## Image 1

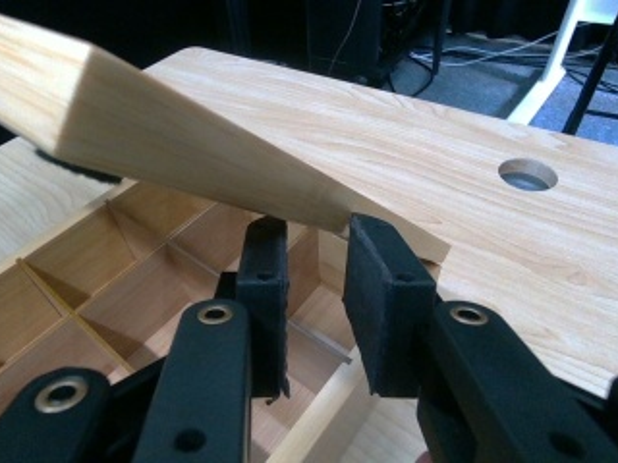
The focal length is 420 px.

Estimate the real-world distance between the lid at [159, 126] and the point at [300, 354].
The direct distance between the lid at [159, 126] and the point at [300, 354] works out to 19.8 centimeters.
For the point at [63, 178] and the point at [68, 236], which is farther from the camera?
When the point at [63, 178] and the point at [68, 236] are compared by camera distance, the farther is the point at [63, 178].
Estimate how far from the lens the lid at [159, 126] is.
Seen from the camera, the lid at [159, 126] lies at a depth of 5.9 centimeters.
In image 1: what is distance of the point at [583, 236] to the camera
Seen from the camera, the point at [583, 236] lies at a depth of 35.1 centimeters.
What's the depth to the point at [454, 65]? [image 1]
As far as I can tell, the point at [454, 65] is 190.9 centimeters from the camera.
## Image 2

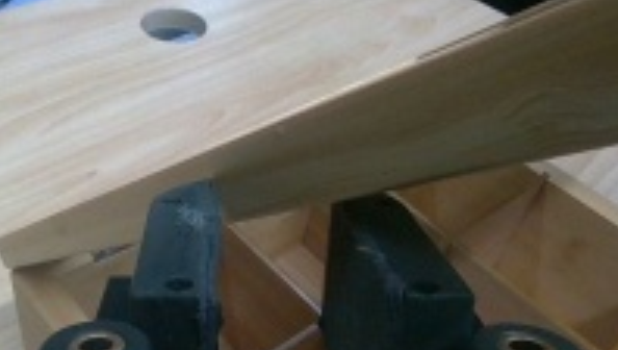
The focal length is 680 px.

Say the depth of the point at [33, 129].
The depth of the point at [33, 129] is 39.0 centimeters.
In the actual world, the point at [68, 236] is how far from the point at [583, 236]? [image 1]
A straight line from the point at [68, 236] to the point at [583, 236] would be 39.2 centimeters long.
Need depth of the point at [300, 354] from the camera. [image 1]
The point at [300, 354] has a depth from the camera of 23.8 centimeters.
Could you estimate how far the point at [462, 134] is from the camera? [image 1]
The photo places the point at [462, 134] at a depth of 46.2 centimeters.
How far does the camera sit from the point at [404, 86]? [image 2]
Seen from the camera, the point at [404, 86] lies at a depth of 8.4 centimeters.
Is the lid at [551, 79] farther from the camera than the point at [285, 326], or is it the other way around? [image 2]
Of the two, the lid at [551, 79] and the point at [285, 326], the farther is the point at [285, 326].
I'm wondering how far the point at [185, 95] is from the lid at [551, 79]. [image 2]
The lid at [551, 79] and the point at [185, 95] sit about 38.8 centimeters from each other.
